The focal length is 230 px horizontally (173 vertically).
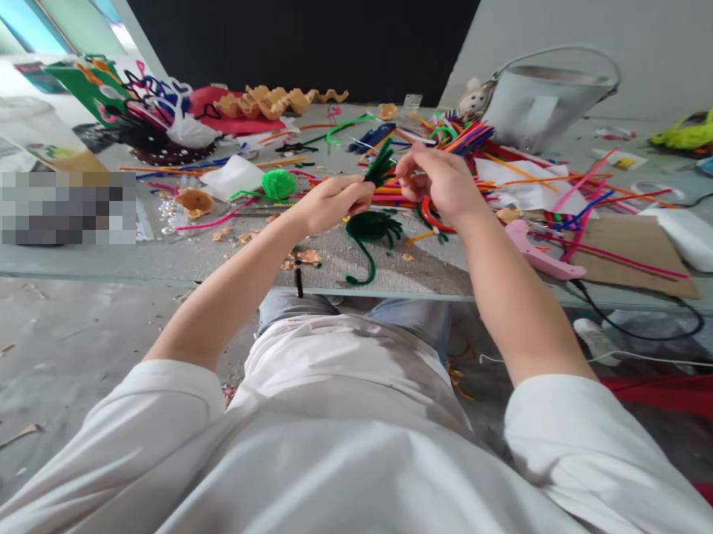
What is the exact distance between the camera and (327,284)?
304mm

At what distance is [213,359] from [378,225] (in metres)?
0.288

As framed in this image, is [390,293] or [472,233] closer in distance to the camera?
[472,233]

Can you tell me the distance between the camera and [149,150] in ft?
1.523

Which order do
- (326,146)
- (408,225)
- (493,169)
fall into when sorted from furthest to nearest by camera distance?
(326,146) → (493,169) → (408,225)

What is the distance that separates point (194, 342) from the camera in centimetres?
22.8

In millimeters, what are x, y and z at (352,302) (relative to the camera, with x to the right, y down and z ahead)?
(-23, 242, 1187)

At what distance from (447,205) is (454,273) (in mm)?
133

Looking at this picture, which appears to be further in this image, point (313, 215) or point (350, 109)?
point (350, 109)

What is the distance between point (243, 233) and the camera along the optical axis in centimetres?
35.3

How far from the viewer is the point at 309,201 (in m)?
0.247

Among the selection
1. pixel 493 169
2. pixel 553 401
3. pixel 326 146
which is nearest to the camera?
pixel 553 401

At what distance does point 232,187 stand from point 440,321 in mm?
575

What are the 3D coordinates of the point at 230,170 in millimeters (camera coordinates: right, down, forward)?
(-237, -240, 426)

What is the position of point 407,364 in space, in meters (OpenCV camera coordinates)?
(0.079, 0.203, 0.373)

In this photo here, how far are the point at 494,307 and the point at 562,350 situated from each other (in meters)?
0.079

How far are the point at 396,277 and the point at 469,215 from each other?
5.06 inches

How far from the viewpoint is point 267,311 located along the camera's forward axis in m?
0.558

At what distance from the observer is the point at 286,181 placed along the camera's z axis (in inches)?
15.07

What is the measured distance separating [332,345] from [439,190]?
12.56 inches

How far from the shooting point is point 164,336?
0.739 feet

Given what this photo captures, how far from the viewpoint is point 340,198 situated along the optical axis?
0.246m
